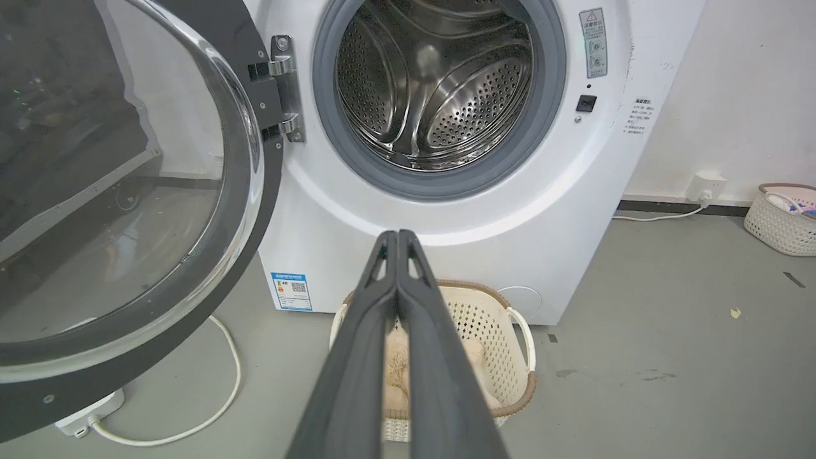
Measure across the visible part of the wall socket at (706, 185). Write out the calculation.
Physical span ~ 12.0 cm
Edge pixels: (697, 201), (715, 171)
Apparent span = sqrt((715 - 697)**2 + (201 - 171)**2) = 35 px
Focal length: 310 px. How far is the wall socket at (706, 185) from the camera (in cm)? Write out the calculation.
Distance = focal length * physical span / apparent span = 310 * 12.0 / 35 = 106.3 cm
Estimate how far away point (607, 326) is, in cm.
70.2
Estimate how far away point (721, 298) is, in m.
0.770
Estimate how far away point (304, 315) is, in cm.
69.7
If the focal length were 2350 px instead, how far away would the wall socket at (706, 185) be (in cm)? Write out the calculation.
Distance = focal length * physical span / apparent span = 2350 * 12.0 / 35 = 805.7 cm
